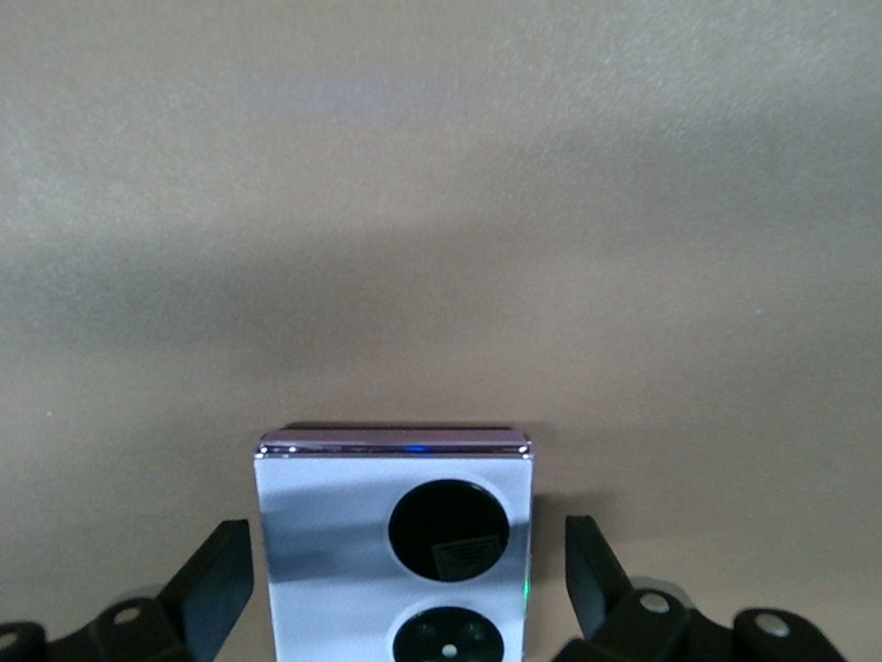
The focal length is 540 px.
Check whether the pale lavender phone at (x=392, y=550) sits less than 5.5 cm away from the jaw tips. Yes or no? yes
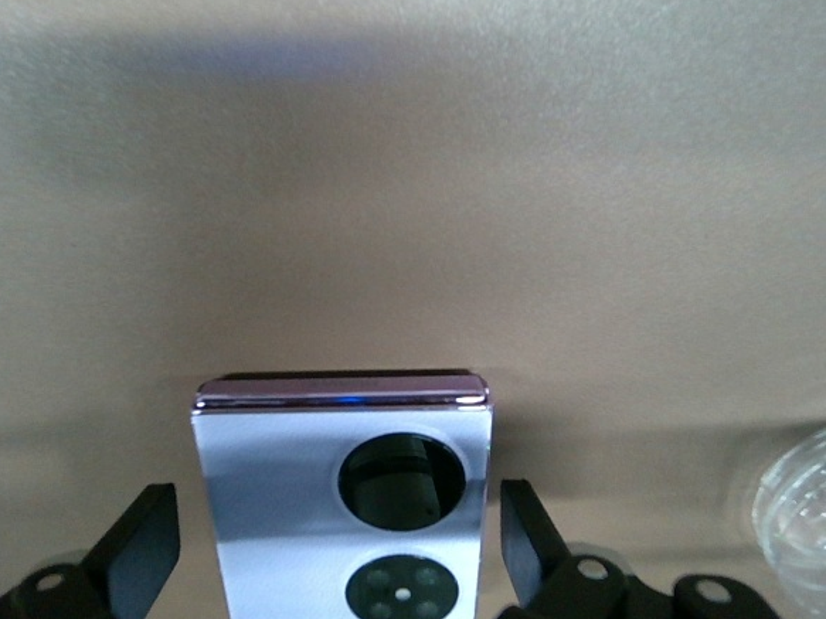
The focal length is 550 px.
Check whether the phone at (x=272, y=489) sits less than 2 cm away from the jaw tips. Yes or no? no
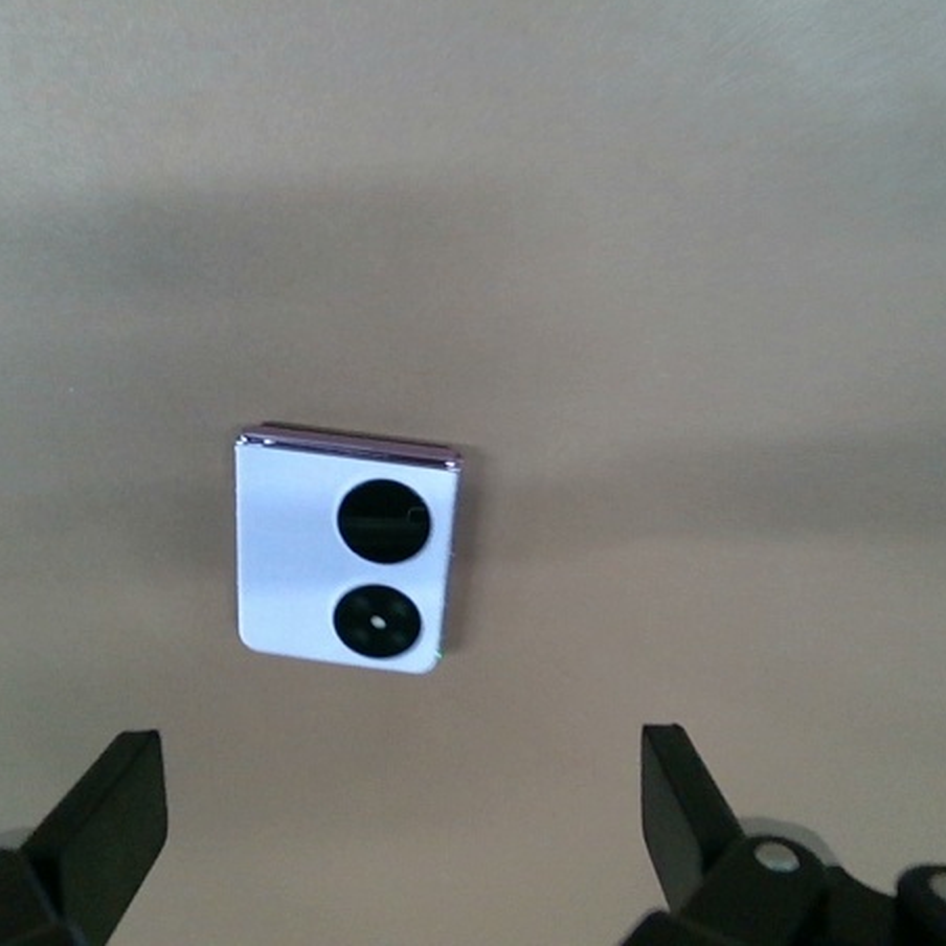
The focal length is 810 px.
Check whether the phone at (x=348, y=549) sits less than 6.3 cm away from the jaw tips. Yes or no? no
